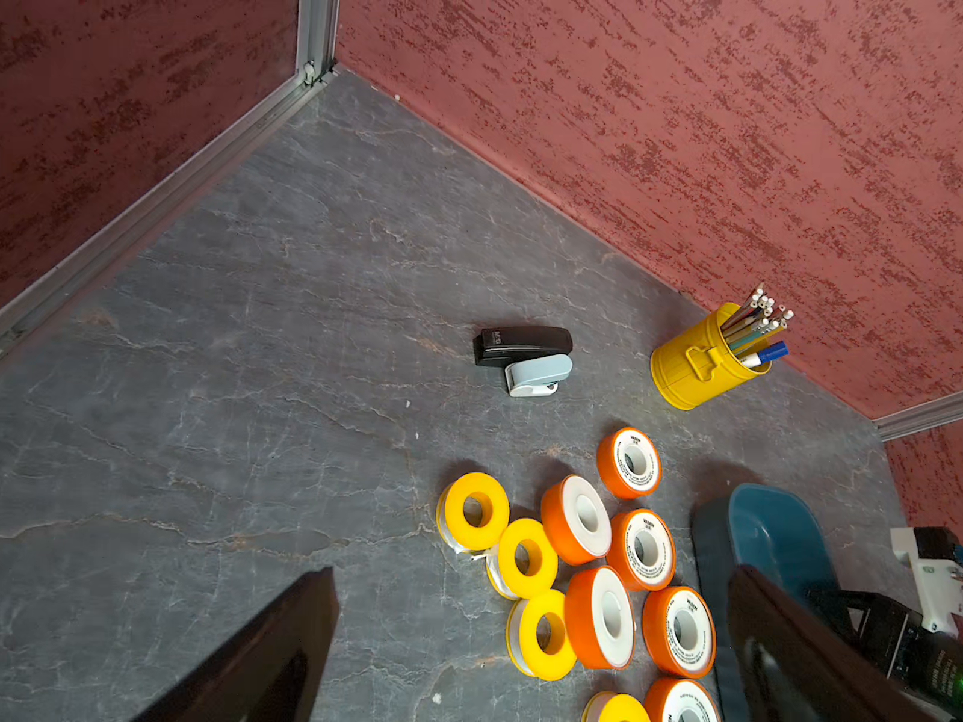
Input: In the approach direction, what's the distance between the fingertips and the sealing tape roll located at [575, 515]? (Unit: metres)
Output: 0.201 metres
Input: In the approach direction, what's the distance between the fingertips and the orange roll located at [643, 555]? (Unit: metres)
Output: 0.233 metres
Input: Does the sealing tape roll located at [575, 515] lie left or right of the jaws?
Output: right
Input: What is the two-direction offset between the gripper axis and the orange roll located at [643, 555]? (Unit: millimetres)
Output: 122 millimetres right and 281 millimetres down
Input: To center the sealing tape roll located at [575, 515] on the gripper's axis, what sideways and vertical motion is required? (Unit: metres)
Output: 0.042 metres right and 0.192 metres down
